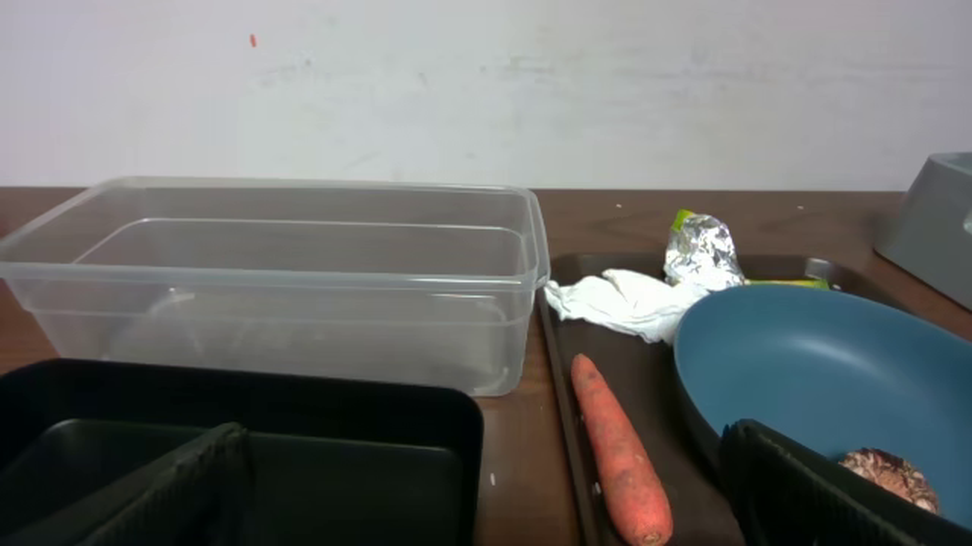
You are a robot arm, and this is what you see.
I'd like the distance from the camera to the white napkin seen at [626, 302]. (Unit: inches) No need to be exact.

15 in

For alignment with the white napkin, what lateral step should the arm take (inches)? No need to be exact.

4 in right

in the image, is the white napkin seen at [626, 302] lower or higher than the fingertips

Higher

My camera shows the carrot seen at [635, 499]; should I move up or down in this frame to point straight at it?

Down

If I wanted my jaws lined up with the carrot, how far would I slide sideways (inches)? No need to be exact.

3 in right

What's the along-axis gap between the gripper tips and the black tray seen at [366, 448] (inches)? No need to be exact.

6 in

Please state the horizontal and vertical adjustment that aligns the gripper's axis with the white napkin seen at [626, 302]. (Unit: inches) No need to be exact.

4 in right, then 5 in down

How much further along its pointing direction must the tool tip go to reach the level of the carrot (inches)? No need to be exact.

4 in

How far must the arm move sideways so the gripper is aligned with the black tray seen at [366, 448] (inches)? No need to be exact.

3 in left

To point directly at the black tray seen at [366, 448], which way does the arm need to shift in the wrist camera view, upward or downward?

Down

